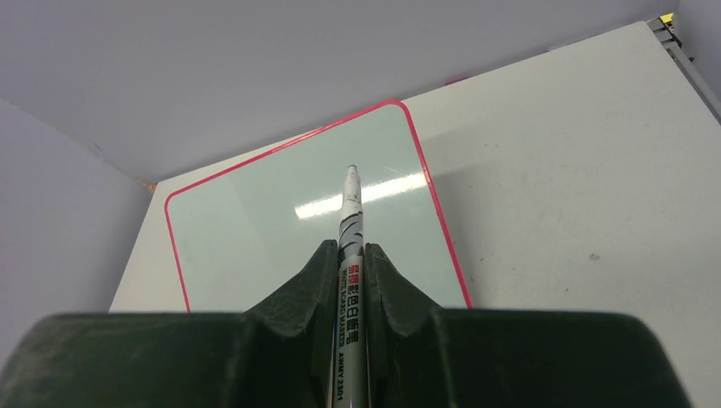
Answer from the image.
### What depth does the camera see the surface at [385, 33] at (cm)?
~61.9 cm

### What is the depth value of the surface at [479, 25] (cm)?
~60.3 cm

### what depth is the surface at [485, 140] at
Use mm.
~597 mm

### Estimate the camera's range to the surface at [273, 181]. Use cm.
~53.2 cm

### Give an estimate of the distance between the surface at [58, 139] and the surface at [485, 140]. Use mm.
~916 mm

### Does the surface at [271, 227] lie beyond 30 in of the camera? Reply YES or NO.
NO

